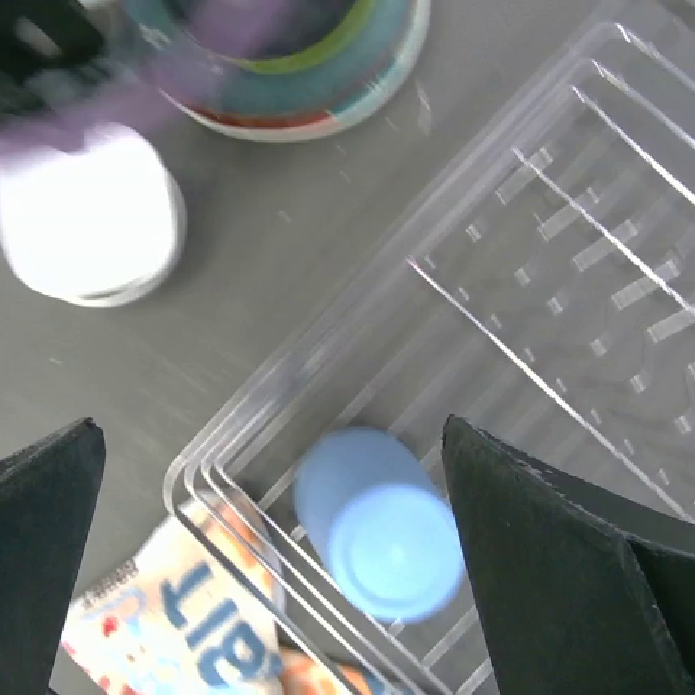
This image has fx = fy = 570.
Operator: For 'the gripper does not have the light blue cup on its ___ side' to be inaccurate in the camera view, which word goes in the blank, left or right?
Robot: Right.
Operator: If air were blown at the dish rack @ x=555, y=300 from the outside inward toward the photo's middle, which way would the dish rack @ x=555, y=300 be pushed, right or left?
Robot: Left.
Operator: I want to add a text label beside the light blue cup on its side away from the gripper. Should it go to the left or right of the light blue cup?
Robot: Right.
